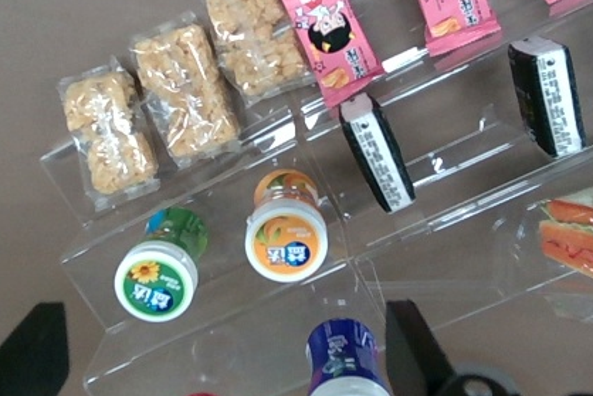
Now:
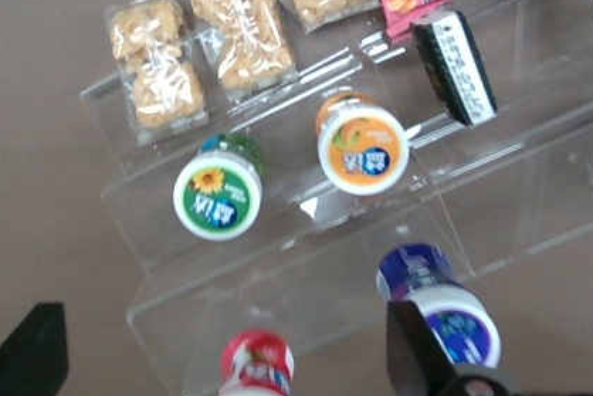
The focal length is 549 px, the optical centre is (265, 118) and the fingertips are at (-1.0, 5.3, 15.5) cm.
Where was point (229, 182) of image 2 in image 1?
[164, 273]
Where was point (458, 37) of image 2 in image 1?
[376, 133]
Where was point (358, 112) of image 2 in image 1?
[279, 211]
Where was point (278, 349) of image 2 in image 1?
out of view
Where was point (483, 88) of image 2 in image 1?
[400, 178]
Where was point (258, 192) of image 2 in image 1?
[192, 279]
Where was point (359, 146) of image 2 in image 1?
[281, 241]
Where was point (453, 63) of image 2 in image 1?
[371, 156]
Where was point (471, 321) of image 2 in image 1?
out of view
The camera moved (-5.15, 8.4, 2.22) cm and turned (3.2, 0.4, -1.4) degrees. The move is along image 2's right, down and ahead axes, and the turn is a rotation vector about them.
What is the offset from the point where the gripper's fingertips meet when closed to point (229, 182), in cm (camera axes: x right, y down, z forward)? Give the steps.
In image 1: (164, 273)
Lens distortion: small
With the camera's turn undone = (164, 273) rotated by (-3.2, -0.4, 1.4) degrees = (154, 304)
Parallax in y = 304 - 182 = 122 px
Pixels from centre = 304 - 118 = 186 px
Depth = (focal length * move down - pixels from centre * move ahead) / parallax = (549 * 8.4 - 186 * 2.22) / 122 = (4611.6 - 412.92) / 122 = 4198.68 / 122 = 34.4 cm
Right of the camera = (x - centre x) * depth / focal length = (229 - 265) * 34.4 / 549 = -2.3 cm
Down from the camera = (y - centre y) * depth / focal length = (182 - 118) * 34.4 / 549 = 4.0 cm
Offset = (right, down, depth) - fingertips = (-2.3, 4.0, 34.4) - (-1.0, 5.3, 15.5) = (-1.3, -1.3, 18.9) cm
Between the fingers? no
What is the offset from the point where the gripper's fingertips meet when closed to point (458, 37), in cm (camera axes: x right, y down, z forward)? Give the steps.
In image 1: (376, 133)
Lens distortion: small
With the camera's turn undone = (376, 133) rotated by (-3.2, -0.4, 1.4) degrees = (372, 166)
Parallax in y = 166 - 37 = 129 px
Pixels from centre = 166 - 118 = 48 px
Depth = (focal length * move down - pixels from centre * move ahead) / parallax = (549 * 8.4 - 48 * 2.22) / 129 = (4611.6 - 106.56) / 129 = 4505.04 / 129 = 34.9 cm
Right of the camera = (x - centre x) * depth / focal length = (458 - 265) * 34.9 / 549 = 12.3 cm
Down from the camera = (y - centre y) * depth / focal length = (37 - 118) * 34.9 / 549 = -5.1 cm
Offset = (right, down, depth) - fingertips = (12.3, -5.1, 34.9) - (-1.0, 5.3, 15.5) = (13.3, -10.4, 19.4) cm
Between the fingers? no
